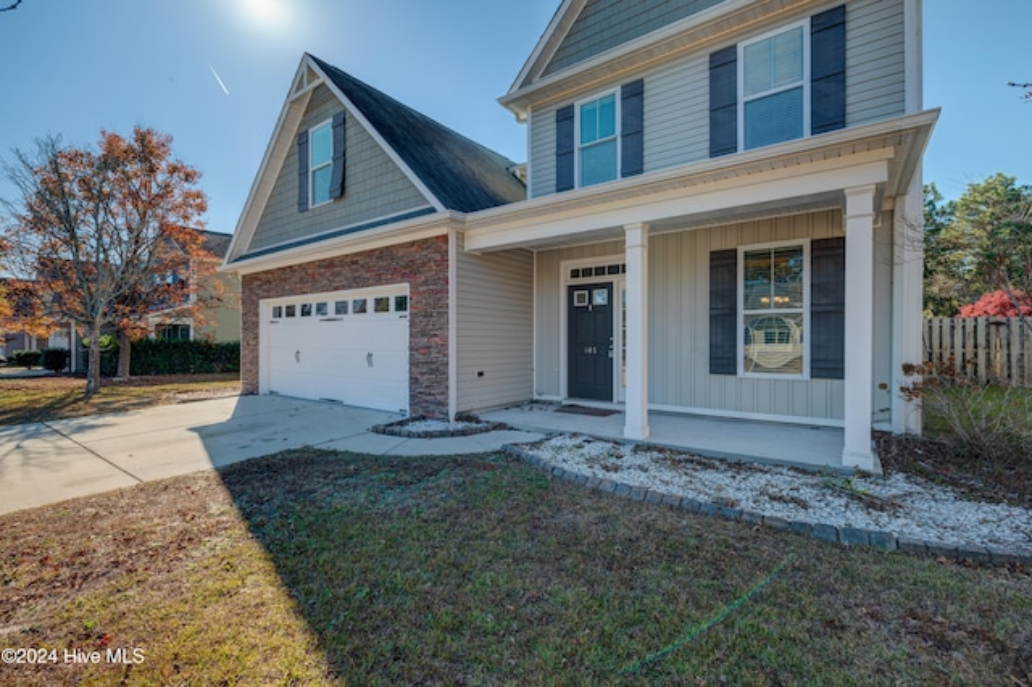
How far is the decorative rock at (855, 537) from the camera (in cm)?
336.8
